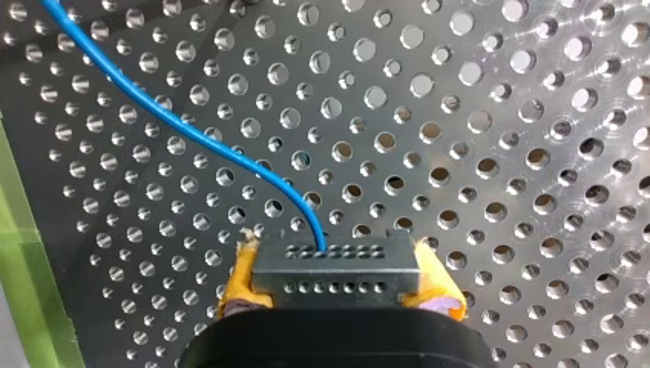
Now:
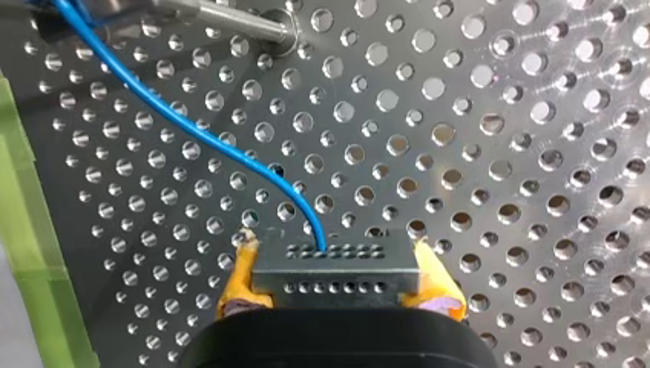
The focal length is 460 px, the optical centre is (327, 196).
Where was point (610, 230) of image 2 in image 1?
[596, 229]
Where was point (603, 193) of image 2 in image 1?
[589, 193]
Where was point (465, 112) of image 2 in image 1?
[453, 110]
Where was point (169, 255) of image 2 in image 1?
[155, 250]
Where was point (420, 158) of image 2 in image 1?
[408, 156]
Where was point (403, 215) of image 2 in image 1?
[391, 212]
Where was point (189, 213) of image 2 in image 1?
[175, 210]
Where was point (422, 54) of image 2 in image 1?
[410, 50]
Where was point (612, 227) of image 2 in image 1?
[597, 226]
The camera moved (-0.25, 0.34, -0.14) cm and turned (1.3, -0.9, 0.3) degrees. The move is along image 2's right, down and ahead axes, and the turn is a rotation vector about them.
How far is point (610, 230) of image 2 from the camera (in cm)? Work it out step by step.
Same point in image 1: (596, 229)
Lens distortion: small
Without the rotation = (596, 229) rotated by (-1.3, 0.9, -0.3) degrees = (607, 238)
Parallax in y = 238 - 230 = 8 px, too small to triangulate
Estimated depth ≈ 19.5 cm
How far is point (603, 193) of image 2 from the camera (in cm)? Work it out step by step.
Same point in image 1: (589, 193)
Lens distortion: small
Without the rotation = (589, 193) rotated by (-1.3, 0.9, -0.3) degrees = (599, 202)
Parallax in y = 202 - 193 = 9 px, too small to triangulate
Estimated depth ≈ 19.4 cm
